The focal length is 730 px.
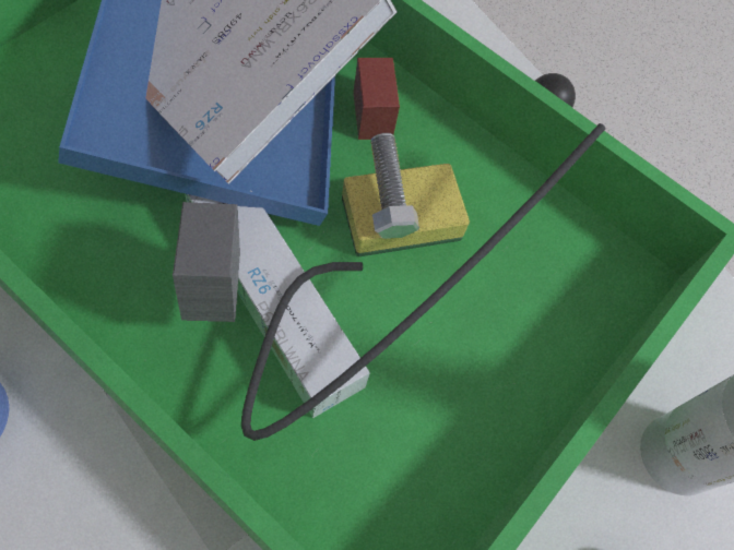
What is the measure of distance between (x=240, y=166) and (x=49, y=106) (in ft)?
0.751

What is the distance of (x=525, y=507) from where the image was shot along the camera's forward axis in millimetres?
445

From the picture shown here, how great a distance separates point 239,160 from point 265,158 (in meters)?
0.083

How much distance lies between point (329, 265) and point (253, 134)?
10.6 centimetres

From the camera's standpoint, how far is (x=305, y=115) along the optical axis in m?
0.624

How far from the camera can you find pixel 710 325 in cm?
59.8

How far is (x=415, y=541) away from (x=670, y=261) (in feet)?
1.033

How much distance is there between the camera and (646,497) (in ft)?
1.742

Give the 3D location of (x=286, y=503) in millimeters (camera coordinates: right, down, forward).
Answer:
(-55, 157, 501)

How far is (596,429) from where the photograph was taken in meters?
0.471

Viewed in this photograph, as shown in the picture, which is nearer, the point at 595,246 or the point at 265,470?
the point at 265,470

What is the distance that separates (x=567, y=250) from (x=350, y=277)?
0.186 m

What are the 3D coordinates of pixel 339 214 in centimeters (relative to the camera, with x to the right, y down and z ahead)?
(-2.3, -5.1, 60.7)

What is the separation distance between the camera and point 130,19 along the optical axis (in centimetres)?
59.7

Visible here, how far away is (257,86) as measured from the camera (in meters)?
0.513

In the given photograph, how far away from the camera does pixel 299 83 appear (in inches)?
19.48

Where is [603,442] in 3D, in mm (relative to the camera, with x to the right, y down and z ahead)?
(177, 126, 546)

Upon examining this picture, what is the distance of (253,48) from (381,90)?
0.403 feet

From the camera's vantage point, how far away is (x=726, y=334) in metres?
0.596
